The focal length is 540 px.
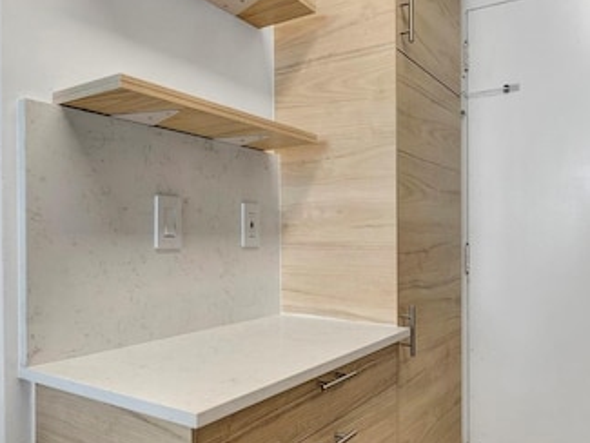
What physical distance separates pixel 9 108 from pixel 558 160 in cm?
167

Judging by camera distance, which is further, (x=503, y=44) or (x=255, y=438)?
(x=503, y=44)

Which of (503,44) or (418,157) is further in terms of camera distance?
(503,44)

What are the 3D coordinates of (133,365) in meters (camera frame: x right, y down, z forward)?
(-0.31, 0.28, 1.03)

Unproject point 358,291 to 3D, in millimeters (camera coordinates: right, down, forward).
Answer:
(180, 200, 1529)

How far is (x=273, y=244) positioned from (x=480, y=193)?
2.78 ft

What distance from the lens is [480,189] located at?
2.02 meters

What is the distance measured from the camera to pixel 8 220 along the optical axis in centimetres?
100

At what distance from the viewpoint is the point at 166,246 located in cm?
129

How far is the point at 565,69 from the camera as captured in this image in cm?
188

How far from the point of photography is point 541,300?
1.90m

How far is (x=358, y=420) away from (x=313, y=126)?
0.85 meters

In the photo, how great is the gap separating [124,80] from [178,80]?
0.45 metres

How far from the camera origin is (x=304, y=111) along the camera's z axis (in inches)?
65.5

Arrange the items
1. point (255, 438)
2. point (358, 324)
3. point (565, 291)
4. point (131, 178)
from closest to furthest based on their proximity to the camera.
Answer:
1. point (255, 438)
2. point (131, 178)
3. point (358, 324)
4. point (565, 291)

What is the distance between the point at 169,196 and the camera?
1305 millimetres

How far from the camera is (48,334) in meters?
1.04

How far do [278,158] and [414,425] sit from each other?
2.93 ft

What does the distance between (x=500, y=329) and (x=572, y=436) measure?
42cm

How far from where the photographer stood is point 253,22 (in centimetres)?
163

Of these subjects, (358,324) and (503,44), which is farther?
(503,44)

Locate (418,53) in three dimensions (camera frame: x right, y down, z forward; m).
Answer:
(0.37, -0.50, 1.66)

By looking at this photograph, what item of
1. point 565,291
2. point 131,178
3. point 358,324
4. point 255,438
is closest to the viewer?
point 255,438
